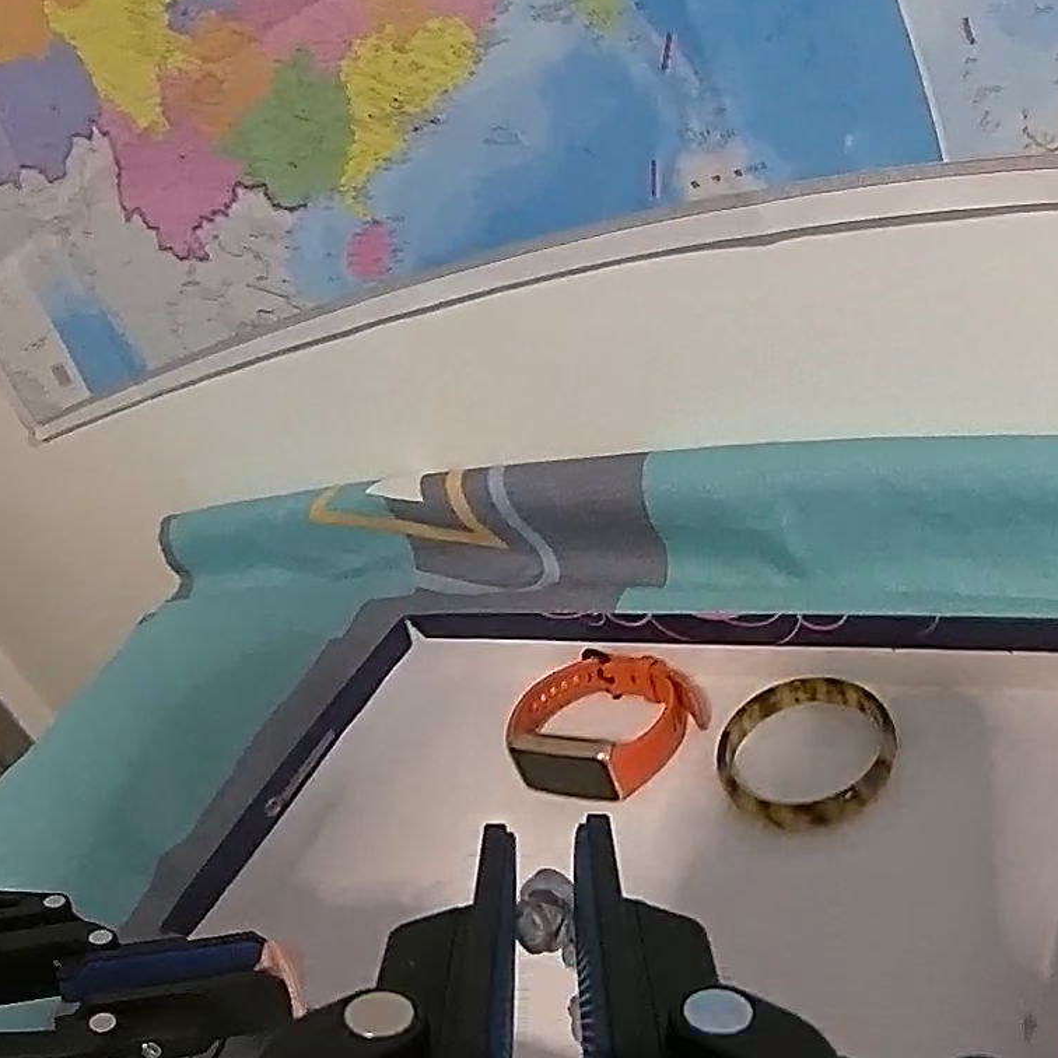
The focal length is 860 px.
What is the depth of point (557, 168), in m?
0.325
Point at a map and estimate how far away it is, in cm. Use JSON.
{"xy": [249, 7], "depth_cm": 31.9}
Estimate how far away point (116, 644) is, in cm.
93.7
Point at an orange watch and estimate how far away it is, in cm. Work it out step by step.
Location: (552, 766)
Opposite edges: (535, 789), (663, 661)
Apparent size = √((663 - 535)² + (789 - 661)²) = 181 px
Actual size ≈ 6.7 cm
Distance = focal length × actual size / apparent size = 860 × 6.7 / 181 = 31.8 cm
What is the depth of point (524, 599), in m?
0.398
